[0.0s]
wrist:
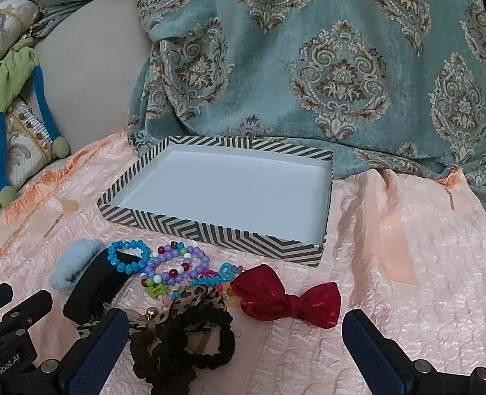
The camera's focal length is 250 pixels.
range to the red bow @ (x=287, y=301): 21.8 centimetres
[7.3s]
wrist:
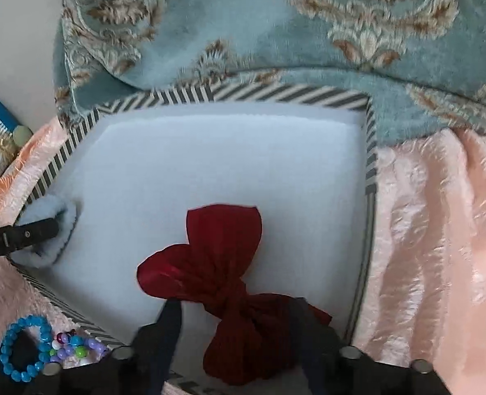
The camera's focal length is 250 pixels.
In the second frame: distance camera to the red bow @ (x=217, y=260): 13.4 centimetres
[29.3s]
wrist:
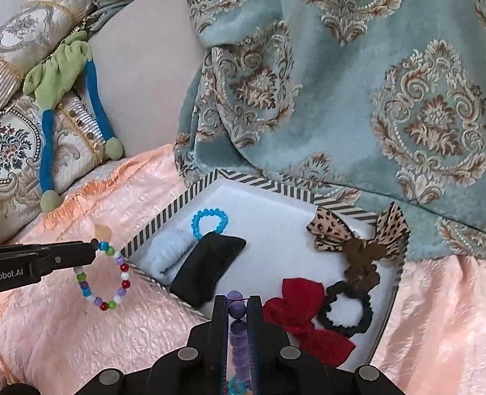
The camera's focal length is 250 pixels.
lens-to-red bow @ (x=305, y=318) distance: 22.2 centimetres
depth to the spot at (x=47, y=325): 24.3 centimetres
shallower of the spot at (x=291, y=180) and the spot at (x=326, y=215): the spot at (x=326, y=215)
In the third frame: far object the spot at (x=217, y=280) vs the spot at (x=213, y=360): the spot at (x=217, y=280)
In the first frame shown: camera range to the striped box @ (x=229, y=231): 28.1 centimetres
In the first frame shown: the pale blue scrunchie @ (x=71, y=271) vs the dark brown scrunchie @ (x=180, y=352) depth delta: 6.0 centimetres
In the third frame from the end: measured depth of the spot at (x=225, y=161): 47.5 centimetres
